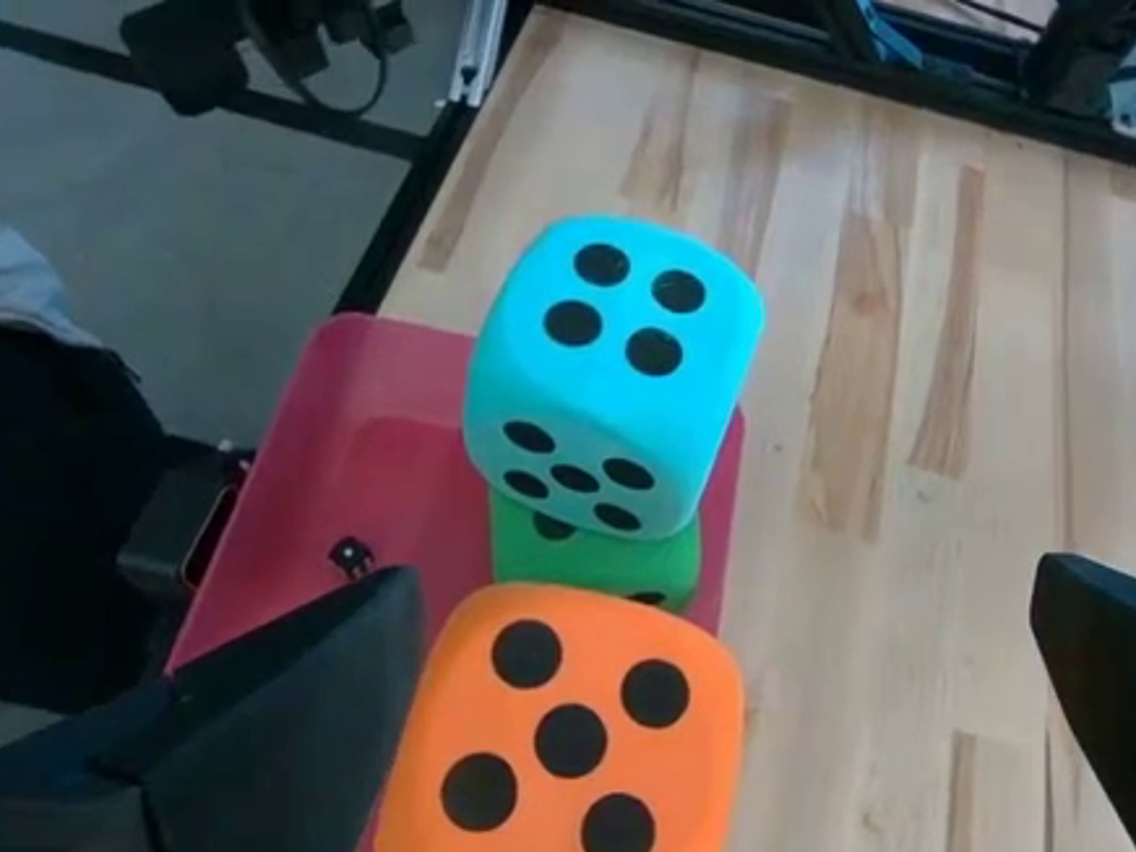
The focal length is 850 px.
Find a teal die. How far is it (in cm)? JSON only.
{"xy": [616, 366], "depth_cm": 24.9}
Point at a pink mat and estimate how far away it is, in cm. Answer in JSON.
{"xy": [347, 496], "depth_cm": 38.3}
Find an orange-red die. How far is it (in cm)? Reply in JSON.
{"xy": [569, 756], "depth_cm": 19.6}
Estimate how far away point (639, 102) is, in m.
0.535
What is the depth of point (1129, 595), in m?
0.091
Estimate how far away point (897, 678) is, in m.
0.384
